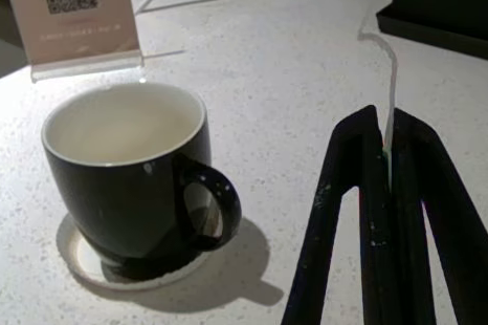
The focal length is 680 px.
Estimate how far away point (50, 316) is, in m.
0.393
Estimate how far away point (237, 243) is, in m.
0.441
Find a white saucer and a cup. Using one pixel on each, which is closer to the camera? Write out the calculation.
White saucer: pixel (88, 267), depth ≈ 42.3 cm
Cup: pixel (143, 189), depth ≈ 36.4 cm
Comparison: 36.4 < 42.3
Closer to the camera: cup
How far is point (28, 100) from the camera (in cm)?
58.6
